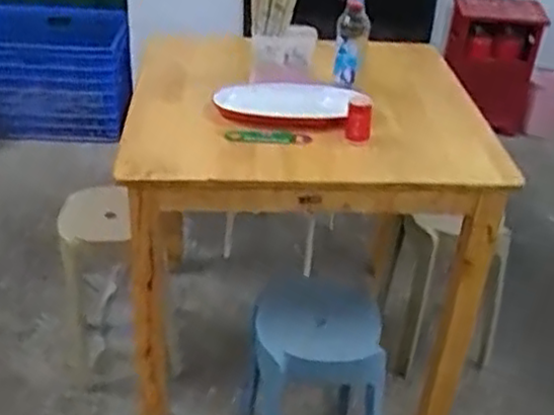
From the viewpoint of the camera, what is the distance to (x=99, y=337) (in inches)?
78.43

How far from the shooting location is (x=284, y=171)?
53.89 inches

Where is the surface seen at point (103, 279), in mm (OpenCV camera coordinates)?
(-508, 212, 2172)

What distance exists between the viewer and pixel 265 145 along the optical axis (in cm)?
140.0

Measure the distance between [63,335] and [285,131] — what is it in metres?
0.951

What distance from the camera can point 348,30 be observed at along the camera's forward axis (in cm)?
158.3

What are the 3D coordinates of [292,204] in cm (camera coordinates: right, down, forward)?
(2.9, -0.5, 139.2)

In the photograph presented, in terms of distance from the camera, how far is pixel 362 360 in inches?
55.65

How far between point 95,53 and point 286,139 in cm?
160.5

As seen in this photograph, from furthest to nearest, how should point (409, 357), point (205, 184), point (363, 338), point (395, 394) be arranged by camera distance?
1. point (409, 357)
2. point (395, 394)
3. point (363, 338)
4. point (205, 184)

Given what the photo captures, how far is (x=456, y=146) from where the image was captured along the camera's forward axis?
1418mm

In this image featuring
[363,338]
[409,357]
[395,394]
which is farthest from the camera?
[409,357]

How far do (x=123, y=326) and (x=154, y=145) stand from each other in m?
0.616

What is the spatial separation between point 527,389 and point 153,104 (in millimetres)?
1121

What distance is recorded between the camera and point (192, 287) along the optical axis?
2.173 meters

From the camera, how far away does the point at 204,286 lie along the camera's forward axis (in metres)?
2.167

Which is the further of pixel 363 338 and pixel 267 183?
pixel 363 338

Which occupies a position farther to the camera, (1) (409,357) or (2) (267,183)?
(1) (409,357)

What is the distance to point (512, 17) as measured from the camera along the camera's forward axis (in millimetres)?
2735

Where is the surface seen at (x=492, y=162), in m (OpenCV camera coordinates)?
(0.402, -0.084, 1.376)

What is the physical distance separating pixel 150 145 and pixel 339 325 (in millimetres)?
555

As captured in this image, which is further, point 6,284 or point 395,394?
point 6,284

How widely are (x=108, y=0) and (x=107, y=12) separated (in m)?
0.045
